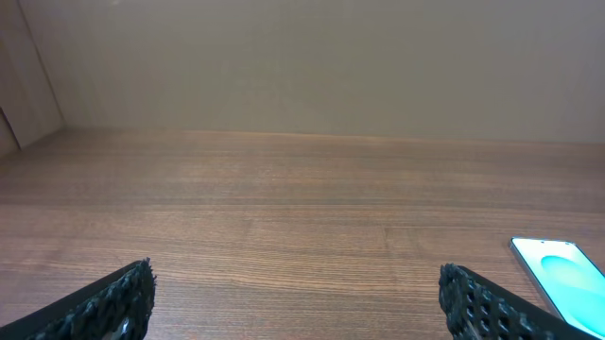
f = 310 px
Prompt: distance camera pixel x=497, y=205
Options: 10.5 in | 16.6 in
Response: 16.6 in

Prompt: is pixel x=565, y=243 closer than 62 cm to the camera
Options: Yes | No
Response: Yes

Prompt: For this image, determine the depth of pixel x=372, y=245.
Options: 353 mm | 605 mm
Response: 353 mm

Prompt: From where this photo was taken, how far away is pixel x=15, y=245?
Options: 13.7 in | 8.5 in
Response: 13.7 in

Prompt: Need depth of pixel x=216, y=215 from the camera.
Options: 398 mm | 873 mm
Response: 398 mm

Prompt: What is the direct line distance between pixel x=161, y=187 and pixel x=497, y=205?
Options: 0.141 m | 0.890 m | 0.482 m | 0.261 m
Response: 0.482 m

